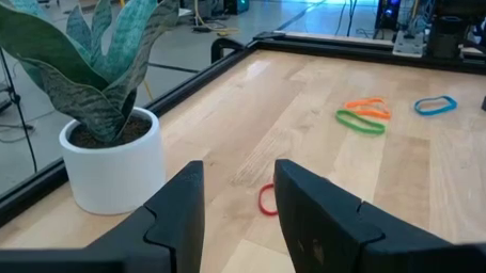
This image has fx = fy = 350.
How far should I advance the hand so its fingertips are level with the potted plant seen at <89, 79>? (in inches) 7.0
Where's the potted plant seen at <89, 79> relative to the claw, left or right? left
